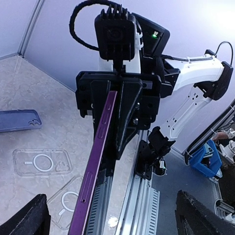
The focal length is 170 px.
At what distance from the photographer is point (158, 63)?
0.269m

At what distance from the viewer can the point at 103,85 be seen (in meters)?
0.179

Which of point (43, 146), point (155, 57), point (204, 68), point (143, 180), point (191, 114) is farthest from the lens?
point (143, 180)

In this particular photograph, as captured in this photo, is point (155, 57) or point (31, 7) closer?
point (155, 57)

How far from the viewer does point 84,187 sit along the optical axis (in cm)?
9.3

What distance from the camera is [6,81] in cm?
54.7

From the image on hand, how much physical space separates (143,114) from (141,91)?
0.035 meters

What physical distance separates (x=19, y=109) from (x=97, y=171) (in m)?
0.500

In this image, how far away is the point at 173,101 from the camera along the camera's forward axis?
2.482ft

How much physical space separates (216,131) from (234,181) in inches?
126.40

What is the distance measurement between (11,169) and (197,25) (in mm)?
789

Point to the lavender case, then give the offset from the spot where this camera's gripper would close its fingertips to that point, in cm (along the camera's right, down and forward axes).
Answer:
[16,120], offset (-29.6, -4.2, 36.1)

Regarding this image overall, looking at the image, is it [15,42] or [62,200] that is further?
[15,42]

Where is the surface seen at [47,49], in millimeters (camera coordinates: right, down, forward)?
(-343, -339, 763)

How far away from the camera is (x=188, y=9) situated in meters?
0.554

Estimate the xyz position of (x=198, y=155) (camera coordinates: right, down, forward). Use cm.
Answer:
(40.8, 18.7, 79.2)

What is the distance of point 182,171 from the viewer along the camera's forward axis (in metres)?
0.742

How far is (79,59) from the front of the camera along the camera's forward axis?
0.758 metres
